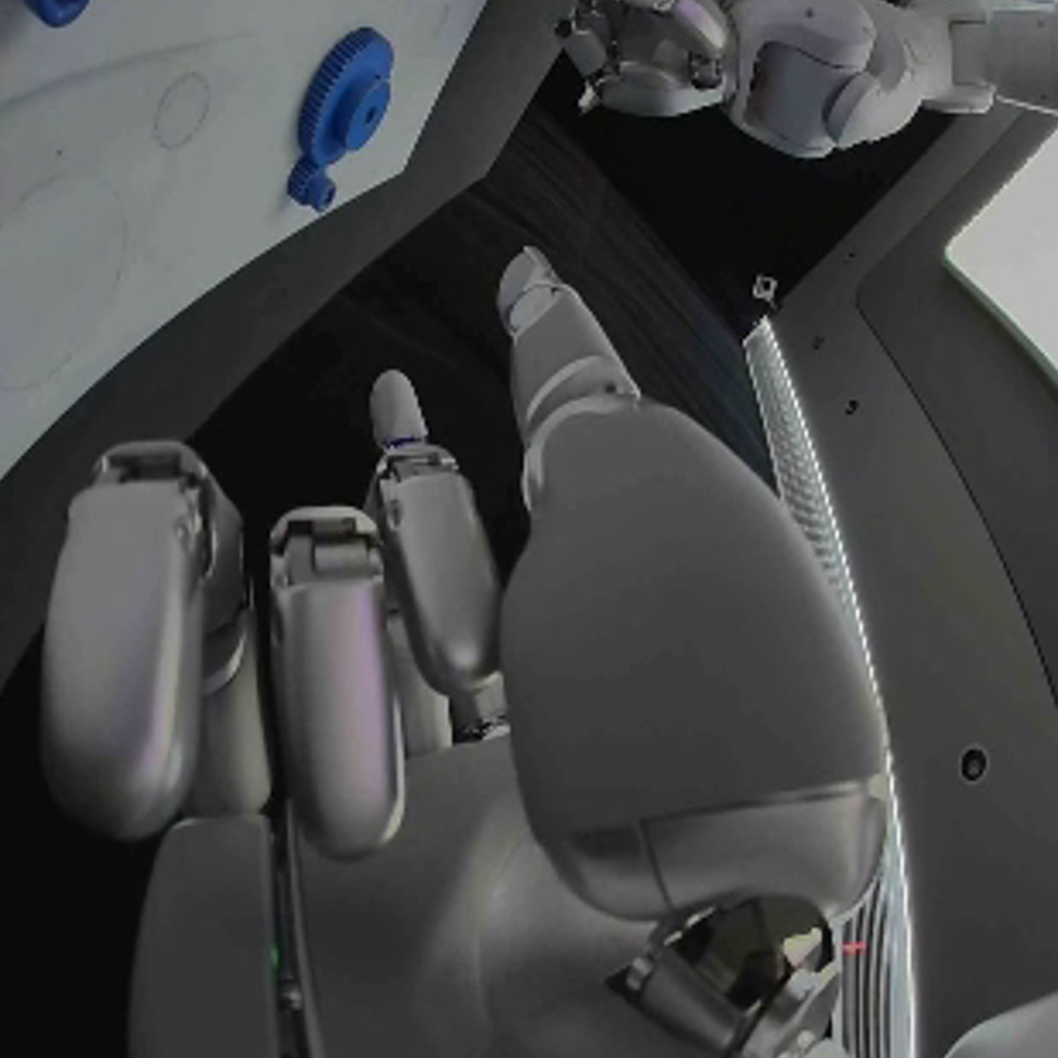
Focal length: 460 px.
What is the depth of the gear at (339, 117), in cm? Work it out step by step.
Real size ~ 7.6 cm
Edge pixels: (305, 202), (374, 30)
Size in the image = sqrt((374 - 305)**2 + (202 - 30)**2) = 185 px
Distance = focal length * real size / size in the image = 460 * 7.6 / 185 = 18.9 cm
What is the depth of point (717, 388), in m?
2.256
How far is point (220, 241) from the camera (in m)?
0.178
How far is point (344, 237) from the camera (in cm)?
35.0
